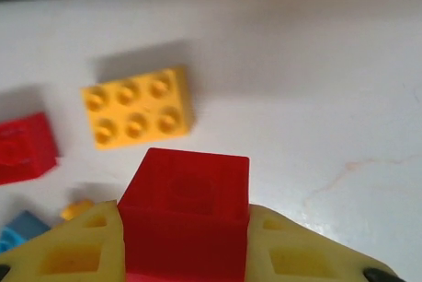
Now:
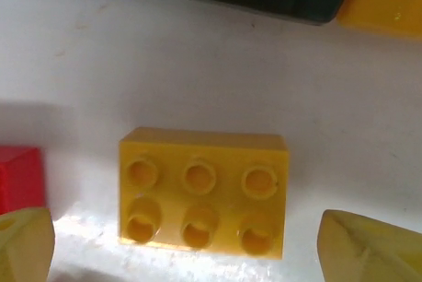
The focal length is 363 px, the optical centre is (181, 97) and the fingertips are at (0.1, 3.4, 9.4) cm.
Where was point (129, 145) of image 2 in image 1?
[86, 89]
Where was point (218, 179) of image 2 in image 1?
[137, 95]
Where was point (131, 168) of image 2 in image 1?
[89, 101]
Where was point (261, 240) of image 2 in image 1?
[171, 125]
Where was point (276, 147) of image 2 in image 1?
[165, 70]
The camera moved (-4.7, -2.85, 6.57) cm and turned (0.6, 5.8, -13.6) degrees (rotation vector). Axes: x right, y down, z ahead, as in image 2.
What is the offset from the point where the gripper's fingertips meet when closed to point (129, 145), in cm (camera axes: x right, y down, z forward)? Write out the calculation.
Match in image 1: (86, 89)
Lens distortion: small
Without the rotation = (86, 89) rotated by (-0.6, -5.8, 13.6) degrees = (50, 65)
Shift in y = 65 − 145 = -80 px
Pixels from centre = 65 − 97 = -32 px
Depth = (focal length × move down − pixels from centre × move ahead) / shift = (363 × (-2.85) − (-32) × 6.57) / (-80) = (-1034.55 − (-210.24)) / (-80) = -824.31 / (-80) = 10.3 cm
Right of the camera = (x − centre x) × depth / focal length = (129 − 181) × 10.3 / 363 = -1.5 cm
Down from the camera = (y − centre y) × depth / focal length = (145 − 97) × 10.3 / 363 = 1.4 cm
Offset = (right, down, depth) − fingertips = (-1.5, 1.4, 10.3) − (0.1, 3.4, 9.4) = (-1.6, -2.0, 0.9) cm
If I closed now, would that point be between the fingertips? no
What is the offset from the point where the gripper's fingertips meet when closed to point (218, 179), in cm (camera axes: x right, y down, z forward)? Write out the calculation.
Match in image 1: (137, 95)
Lens distortion: small
Without the rotation = (137, 95) rotated by (-0.6, -5.8, 13.6) degrees = (101, 84)
Shift in x = 101 − 218 = -117 px
Pixels from centre = 101 − 181 = -80 px
Depth = (focal length × move right − pixels from centre × move ahead) / shift = (363 × (-4.7) − (-80) × 6.57) / (-117) = (-1706.1 − (-525.6)) / (-117) = -1180.5 / (-117) = 10.1 cm
Right of the camera = (x − centre x) × depth / focal length = (218 − 181) × 10.1 / 363 = 1.0 cm
Down from the camera = (y − centre y) × depth / focal length = (179 − 97) × 10.1 / 363 = 2.3 cm
Offset = (right, down, depth) − fingertips = (1.0, 2.3, 10.1) − (0.1, 3.4, 9.4) = (0.9, -1.1, 0.7) cm
If I closed now, would that point be between the fingertips? maybe
